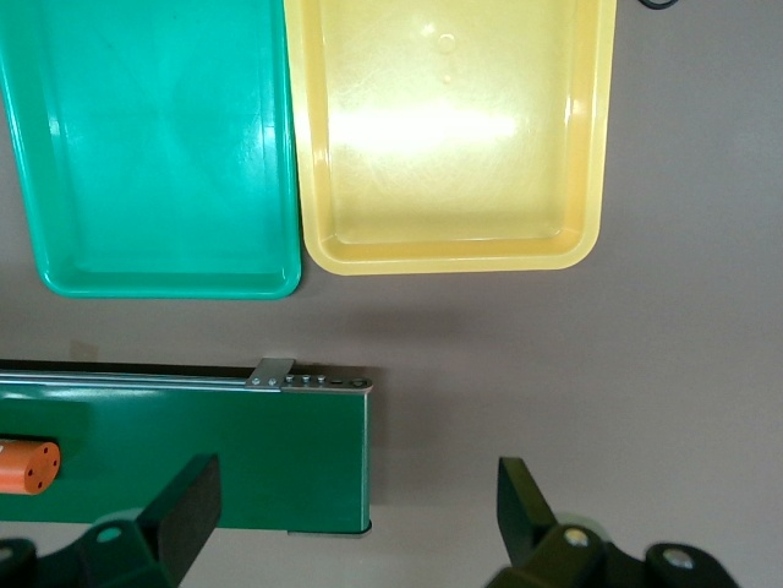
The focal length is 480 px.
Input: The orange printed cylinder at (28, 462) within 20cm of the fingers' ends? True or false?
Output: False.
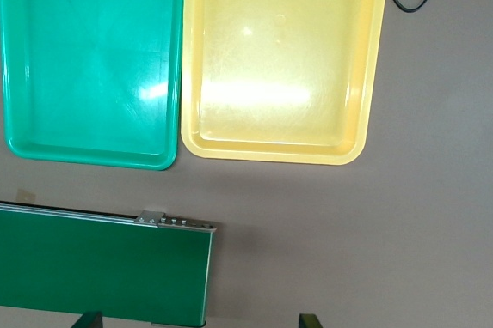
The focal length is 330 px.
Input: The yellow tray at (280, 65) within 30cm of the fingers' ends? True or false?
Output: False.
